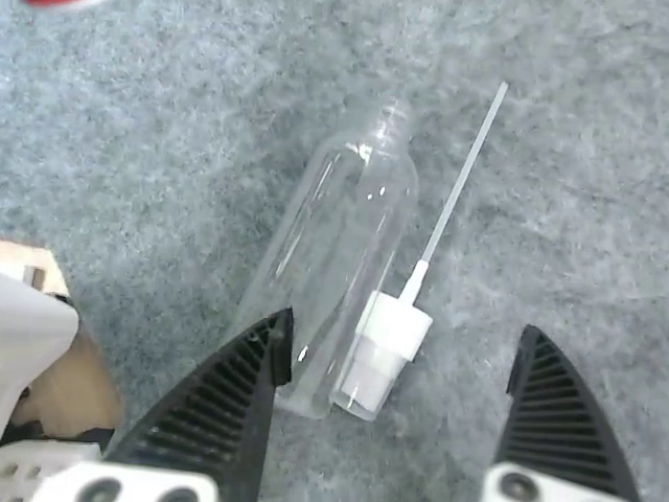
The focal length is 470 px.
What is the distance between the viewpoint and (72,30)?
0.196 metres

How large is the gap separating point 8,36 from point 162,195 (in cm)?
9.8

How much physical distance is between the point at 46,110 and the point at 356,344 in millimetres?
154

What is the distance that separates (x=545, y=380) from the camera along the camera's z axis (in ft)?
0.340

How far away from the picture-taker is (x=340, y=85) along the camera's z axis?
0.195 metres

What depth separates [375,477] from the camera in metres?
0.166

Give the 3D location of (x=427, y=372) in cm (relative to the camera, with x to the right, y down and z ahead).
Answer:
(3.0, 4.4, 17.3)

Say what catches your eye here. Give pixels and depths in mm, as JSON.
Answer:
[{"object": "loose bottle", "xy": [335, 263], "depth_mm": 179}]

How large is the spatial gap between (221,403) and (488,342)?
0.112m

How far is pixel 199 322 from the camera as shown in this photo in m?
0.174

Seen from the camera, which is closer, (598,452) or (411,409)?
(598,452)

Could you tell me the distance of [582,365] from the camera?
6.93 inches

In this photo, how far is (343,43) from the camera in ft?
0.653

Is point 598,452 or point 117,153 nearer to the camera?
point 598,452

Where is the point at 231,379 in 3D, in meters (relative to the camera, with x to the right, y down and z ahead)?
(-0.025, 0.028, 0.103)

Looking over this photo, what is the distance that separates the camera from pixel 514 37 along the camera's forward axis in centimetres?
20.2

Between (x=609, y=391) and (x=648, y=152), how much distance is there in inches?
3.86
